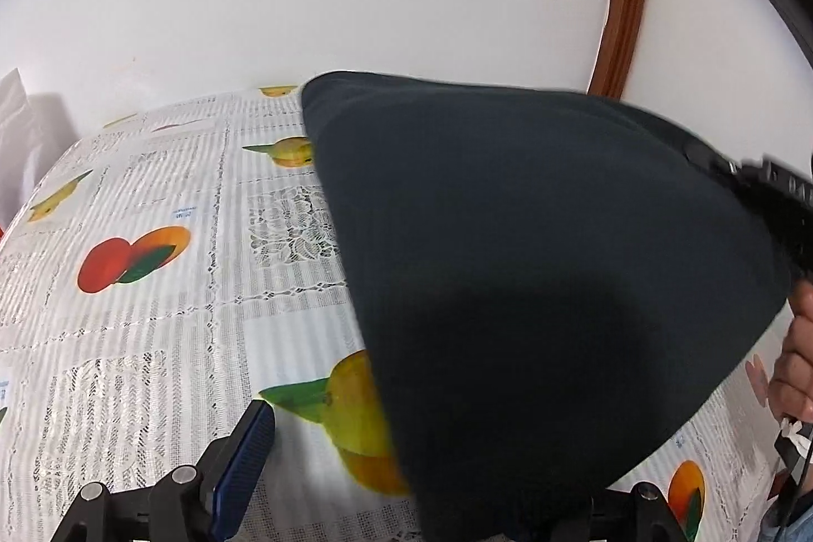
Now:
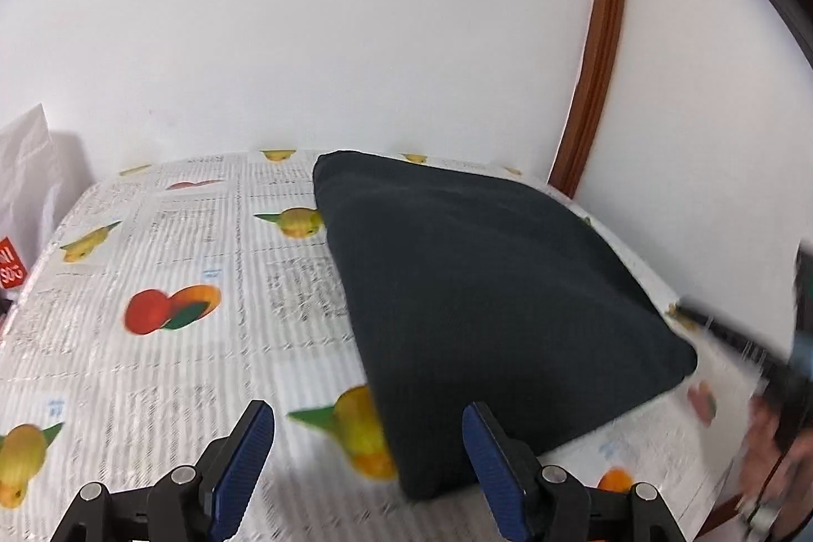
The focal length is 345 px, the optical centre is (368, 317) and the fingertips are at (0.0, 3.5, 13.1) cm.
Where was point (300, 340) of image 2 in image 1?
[285, 287]
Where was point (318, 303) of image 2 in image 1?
[313, 240]
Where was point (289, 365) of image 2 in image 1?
[268, 321]
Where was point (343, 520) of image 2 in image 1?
[334, 531]
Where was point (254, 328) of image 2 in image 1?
[226, 274]
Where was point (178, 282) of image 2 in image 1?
[143, 226]
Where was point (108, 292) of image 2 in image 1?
[68, 247]
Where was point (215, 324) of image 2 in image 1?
[178, 272]
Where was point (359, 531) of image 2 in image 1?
out of view
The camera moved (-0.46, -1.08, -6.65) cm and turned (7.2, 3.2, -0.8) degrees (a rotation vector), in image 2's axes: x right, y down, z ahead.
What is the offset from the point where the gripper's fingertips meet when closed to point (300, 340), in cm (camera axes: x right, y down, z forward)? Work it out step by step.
In image 1: (285, 287)
Lens distortion: small
With the camera's turn undone = (285, 287) rotated by (-7.2, -3.2, 0.8) degrees = (265, 329)
Parallax in x = 265 − 300 = -35 px
Pixels from centre = 265 − 368 = -103 px
Depth = (focal length × move right − pixels from centre × move ahead) / parallax = (345 × (-0.46) − (-103) × (-6.65)) / (-35) = (-158.7 − 684.95) / (-35) = -843.65 / (-35) = 24.1 cm
Right of the camera = (x − centre x) × depth / focal length = (300 − 368) × 24.1 / 345 = -4.8 cm
Down from the camera = (y − centre y) × depth / focal length = (340 − 317) × 24.1 / 345 = 1.6 cm
From the fingertips = (right, down, depth) − fingertips = (-4.8, 1.6, 24.1) − (0.0, 3.5, 13.1) = (-4.8, -1.9, 11.0) cm
Between the fingers? no
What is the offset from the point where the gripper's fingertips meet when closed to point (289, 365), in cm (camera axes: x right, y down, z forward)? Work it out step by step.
In image 1: (268, 321)
Lens distortion: small
With the camera's turn undone = (268, 321) rotated by (-7.2, -3.2, 0.8) degrees = (245, 364)
Parallax in x = 245 − 289 = -44 px
Pixels from centre = 245 − 368 = -123 px
Depth = (focal length × move right − pixels from centre × move ahead) / parallax = (345 × (-0.46) − (-123) × (-6.65)) / (-44) = (-158.7 − 817.95) / (-44) = -976.65 / (-44) = 22.2 cm
Right of the camera ≈ -5.2 cm
Down from the camera ≈ 3.2 cm
From the fingertips = (right, down, depth) − fingertips = (-5.2, 3.2, 22.2) − (0.0, 3.5, 13.1) = (-5.2, -0.3, 9.1) cm
Between the fingers? no
